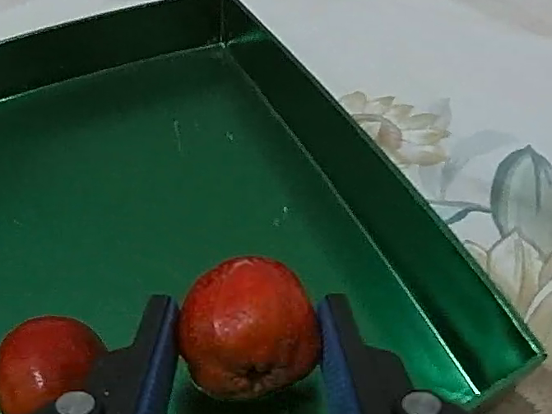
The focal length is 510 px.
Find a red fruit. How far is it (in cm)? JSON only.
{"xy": [249, 337], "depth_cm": 10.2}
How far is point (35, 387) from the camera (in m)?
0.106
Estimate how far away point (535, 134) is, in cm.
19.5
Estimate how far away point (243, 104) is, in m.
0.226
